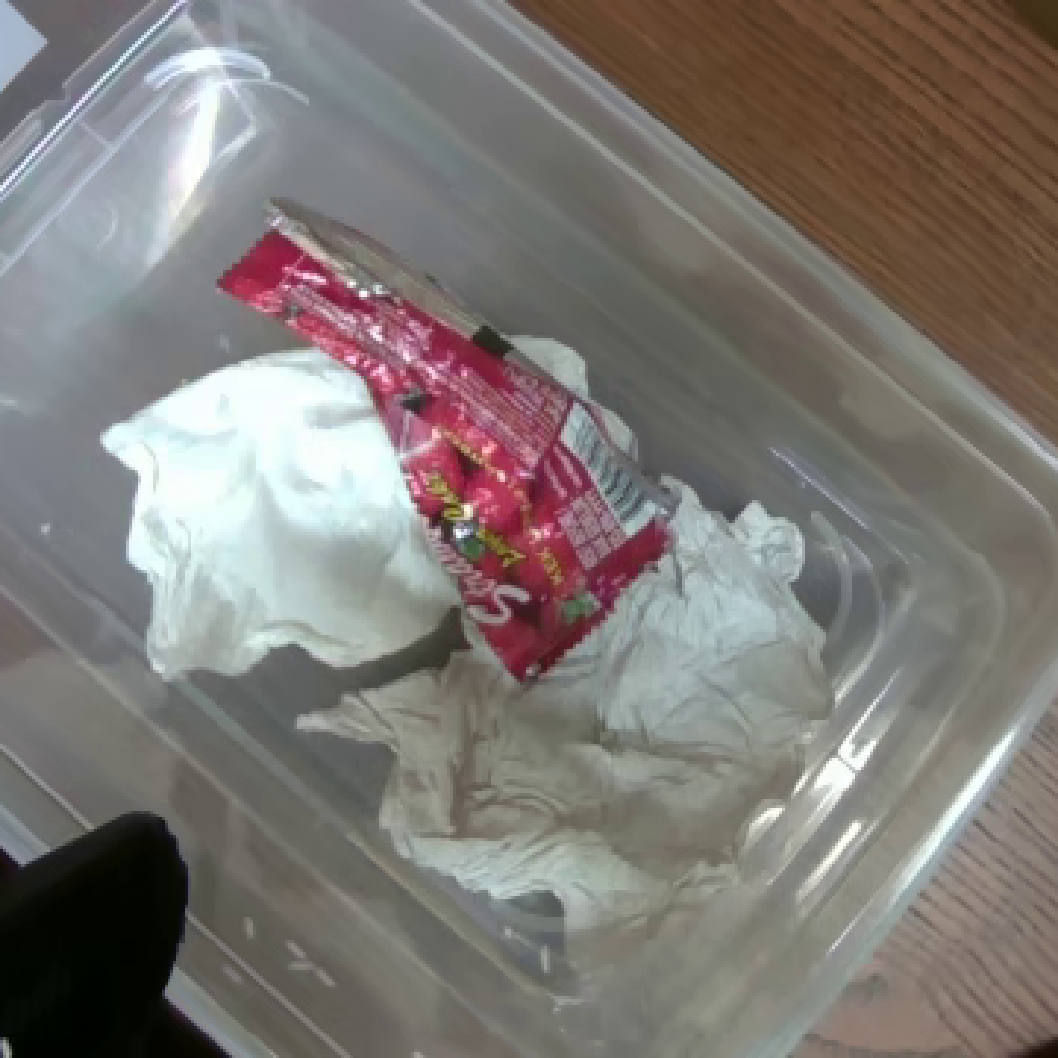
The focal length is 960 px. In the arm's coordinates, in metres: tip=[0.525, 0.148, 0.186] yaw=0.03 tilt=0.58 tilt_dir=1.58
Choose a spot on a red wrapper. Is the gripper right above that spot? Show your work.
Red wrapper: at (542, 509)
Spot straight below the gripper: (626, 732)
Error right in the image: about -0.022 m
Error up in the image: about 0.058 m
Image right, in the arm's axes = (cos(yaw), sin(yaw)) = (cos(0.03), sin(0.03)) = (1.000, 0.030)
Image up, in the arm's axes = (-sin(yaw), cos(yaw)) = (-0.030, 1.000)
Move = error right * image right + error up * image up = -0.022 * (1.000, 0.030) + 0.058 * (-0.030, 1.000) = (-0.024, 0.057) m
New position = tip + move = (0.525, 0.148) + (-0.024, 0.057) = (0.501, 0.205) m
Length of the move = sqrt((-0.024)^2 + 0.057^2) = 0.062 m
Lined up (within 0.02 m)? 0.062 >= 0.02, so no
